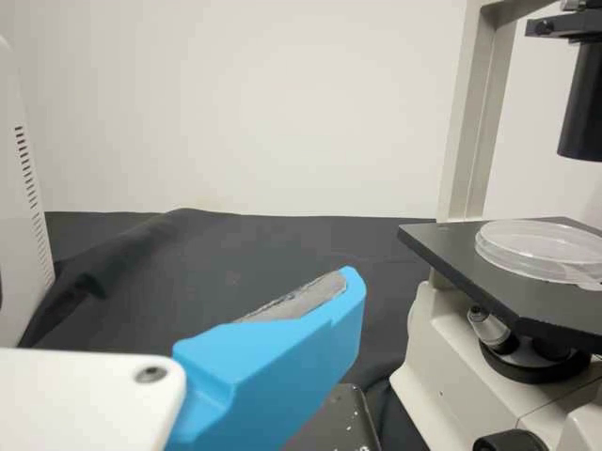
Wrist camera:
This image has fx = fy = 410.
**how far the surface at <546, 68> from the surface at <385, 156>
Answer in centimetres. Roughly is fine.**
37

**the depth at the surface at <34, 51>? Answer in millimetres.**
893

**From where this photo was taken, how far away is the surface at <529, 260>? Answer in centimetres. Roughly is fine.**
28

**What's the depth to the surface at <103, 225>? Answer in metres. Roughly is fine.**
0.91

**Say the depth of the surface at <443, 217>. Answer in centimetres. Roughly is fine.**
43

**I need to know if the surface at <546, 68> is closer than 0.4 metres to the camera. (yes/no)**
no

